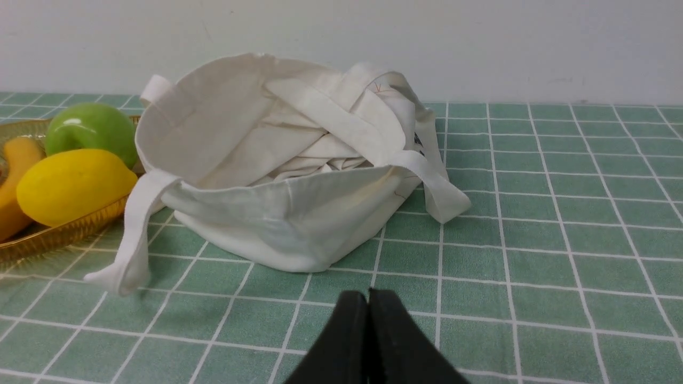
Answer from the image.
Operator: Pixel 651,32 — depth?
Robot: 53.3 centimeters
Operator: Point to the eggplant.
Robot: not visible
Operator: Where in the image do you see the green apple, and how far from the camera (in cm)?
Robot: 90,133, 43.6 centimeters
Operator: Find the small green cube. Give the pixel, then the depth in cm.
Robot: small green cube not visible
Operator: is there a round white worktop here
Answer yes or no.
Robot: no
